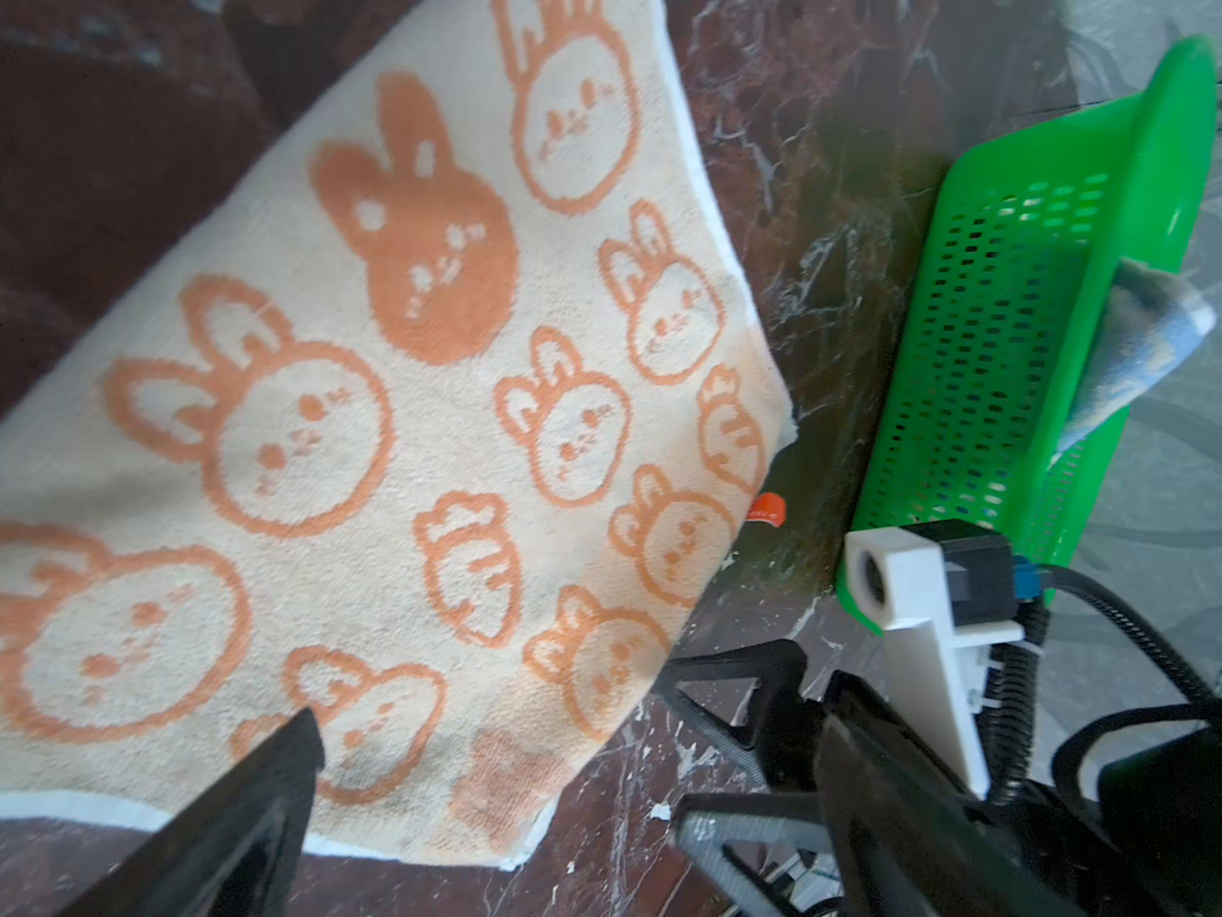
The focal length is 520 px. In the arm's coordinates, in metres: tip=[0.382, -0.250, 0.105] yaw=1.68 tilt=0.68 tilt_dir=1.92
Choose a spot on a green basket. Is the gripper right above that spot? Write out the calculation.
Green basket: pixel (1009, 318)
Where the gripper would land: (382, 559)
Gap right in the image ≈ 0.335 m
Gap up in the image ≈ 0.059 m
Image right, in the arm's axes = (cos(yaw), sin(yaw)) = (cos(1.68), sin(1.68)) = (-0.109, 0.994)
Image up, in the arm's axes = (-sin(yaw), cos(yaw)) = (-0.994, -0.109)
Move = gap right × image right + gap up × image up = 0.335 × (-0.109, 0.994) + 0.059 × (-0.994, -0.109) = (-0.095, 0.327) m
Goal = tip + move = (0.382, -0.250) + (-0.095, 0.327) = (0.287, 0.077) m
Distance to move = √((-0.095)² + 0.327²) = 0.341 m
Lined up (within 0.02 m)? 0.341 ≥ 0.02, so no
